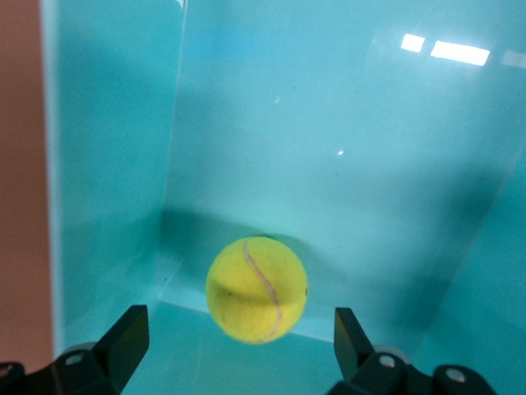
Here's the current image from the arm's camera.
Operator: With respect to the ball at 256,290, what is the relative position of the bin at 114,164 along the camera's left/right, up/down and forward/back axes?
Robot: 2.7 inches left, 2.7 inches up and 0.8 inches back.
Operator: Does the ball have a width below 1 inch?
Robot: No.
